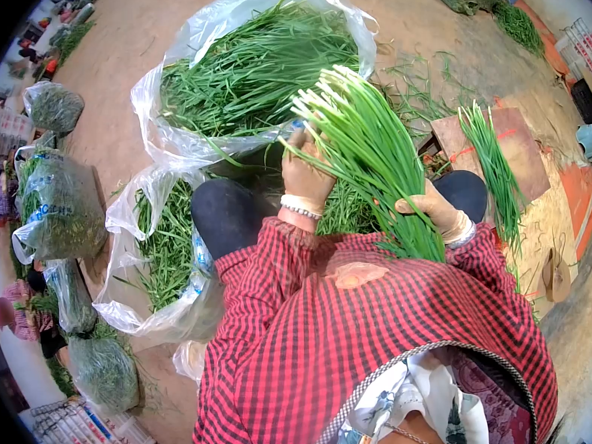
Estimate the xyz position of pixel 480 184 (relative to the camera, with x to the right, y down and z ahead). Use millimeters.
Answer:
(368, -78, 348)

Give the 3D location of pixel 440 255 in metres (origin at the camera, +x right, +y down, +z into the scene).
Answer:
(0.217, 0.050, 0.296)

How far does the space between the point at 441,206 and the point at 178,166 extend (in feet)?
1.683

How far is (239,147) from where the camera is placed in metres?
0.459

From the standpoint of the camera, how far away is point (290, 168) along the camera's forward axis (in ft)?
1.118

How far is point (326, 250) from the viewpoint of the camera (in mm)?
448

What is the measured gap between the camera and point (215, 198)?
415 mm

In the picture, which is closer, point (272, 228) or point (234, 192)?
point (272, 228)

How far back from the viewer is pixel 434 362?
0.509 feet

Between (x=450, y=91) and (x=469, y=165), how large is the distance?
23.92 inches

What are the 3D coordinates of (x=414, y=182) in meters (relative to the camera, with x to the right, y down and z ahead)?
(0.159, -0.055, 0.280)

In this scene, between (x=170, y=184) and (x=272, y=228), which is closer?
(x=272, y=228)

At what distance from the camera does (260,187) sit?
2.657 feet

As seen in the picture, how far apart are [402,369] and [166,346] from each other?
1181mm

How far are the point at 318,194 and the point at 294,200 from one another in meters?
0.039

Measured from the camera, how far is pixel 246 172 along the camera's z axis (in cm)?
80.3

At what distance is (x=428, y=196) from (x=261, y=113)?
0.373 metres

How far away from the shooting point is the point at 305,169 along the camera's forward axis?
34.6 centimetres

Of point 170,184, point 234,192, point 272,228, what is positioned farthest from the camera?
point 170,184

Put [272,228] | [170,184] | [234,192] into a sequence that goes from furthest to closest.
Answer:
[170,184], [234,192], [272,228]

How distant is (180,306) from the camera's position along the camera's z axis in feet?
1.752

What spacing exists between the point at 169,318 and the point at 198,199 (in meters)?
0.332
